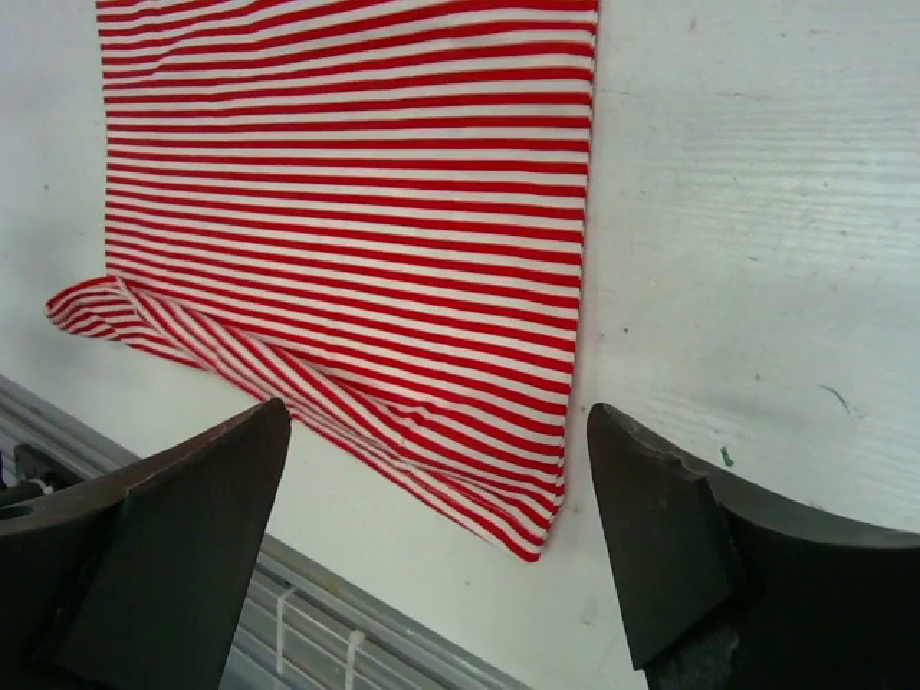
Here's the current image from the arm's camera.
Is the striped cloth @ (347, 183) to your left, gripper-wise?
yes
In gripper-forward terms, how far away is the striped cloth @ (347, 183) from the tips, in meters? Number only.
0.186
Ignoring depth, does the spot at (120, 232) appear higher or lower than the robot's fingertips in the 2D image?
higher
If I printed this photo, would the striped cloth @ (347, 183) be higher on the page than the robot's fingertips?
yes
